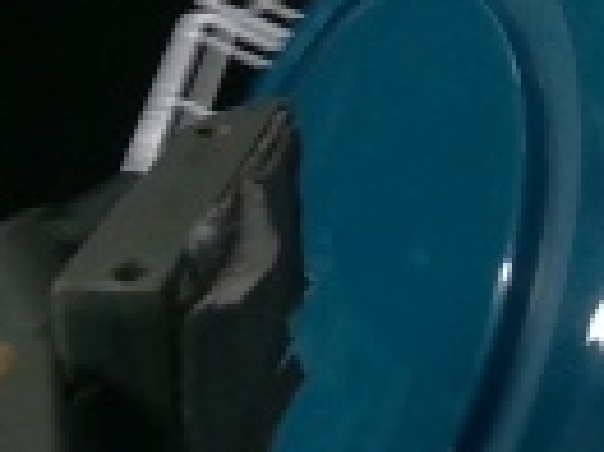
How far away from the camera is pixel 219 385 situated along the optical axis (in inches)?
3.30

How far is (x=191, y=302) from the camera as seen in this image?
0.261 feet

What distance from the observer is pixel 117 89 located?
135.6 centimetres

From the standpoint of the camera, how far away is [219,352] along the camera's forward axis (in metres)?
0.08

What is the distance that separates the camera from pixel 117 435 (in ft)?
0.27

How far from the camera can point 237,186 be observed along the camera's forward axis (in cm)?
9.1
